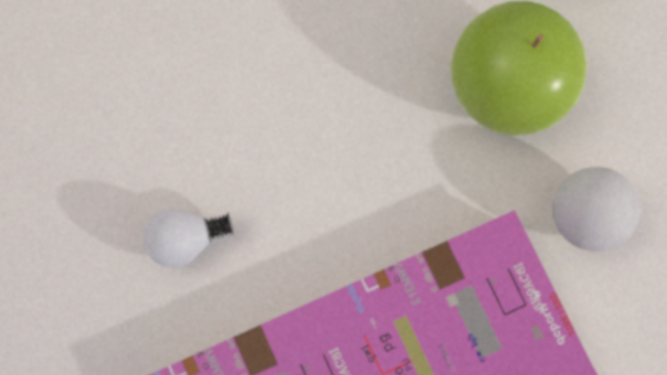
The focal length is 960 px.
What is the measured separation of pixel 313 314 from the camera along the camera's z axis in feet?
1.40

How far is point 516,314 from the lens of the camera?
434 mm

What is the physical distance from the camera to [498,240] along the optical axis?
17.38 inches

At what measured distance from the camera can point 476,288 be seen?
43.5 centimetres

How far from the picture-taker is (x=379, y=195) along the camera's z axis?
46.2 centimetres

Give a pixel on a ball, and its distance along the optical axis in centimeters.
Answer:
(596,209), 42.7 centimeters

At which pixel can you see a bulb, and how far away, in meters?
[182,235], 0.426 meters
